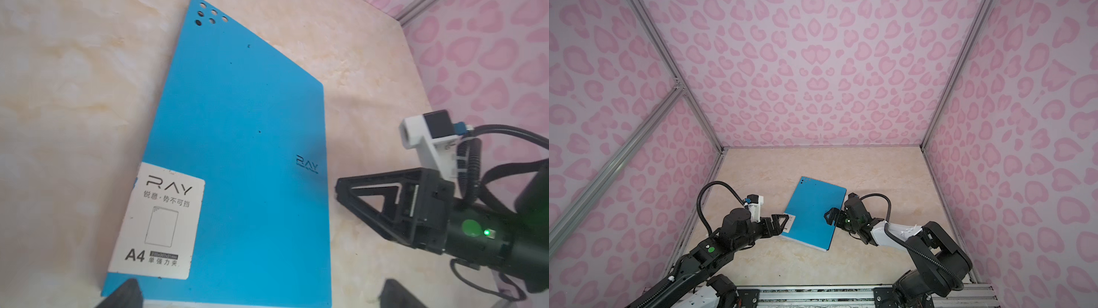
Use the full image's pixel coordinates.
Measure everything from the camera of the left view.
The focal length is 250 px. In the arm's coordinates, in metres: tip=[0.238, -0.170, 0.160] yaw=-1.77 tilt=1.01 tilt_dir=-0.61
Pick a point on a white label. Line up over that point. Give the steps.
White label: at (160, 229)
Where the gripper would land: (167, 284)
Offset right in the picture ≈ -0.011 m
Offset up in the picture ≈ 0.038 m
Picture right, in the arm's axes = (cos(yaw), sin(yaw)) = (cos(-1.77), sin(-1.77)) = (-0.198, -0.980)
Picture up, in the arm's axes = (-sin(yaw), cos(yaw)) = (0.980, -0.198)
Move = offset right × picture right + offset up × picture up = -0.011 × (-0.198, -0.980) + 0.038 × (0.980, -0.198) = (0.039, 0.003) m
New position = tip + move = (0.238, -0.170) + (0.039, 0.003) = (0.277, -0.167) m
Distance to move = √(0.039² + 0.003²) = 0.039 m
Lined up already (within 0.02 m)? 0.039 ≥ 0.02, so no
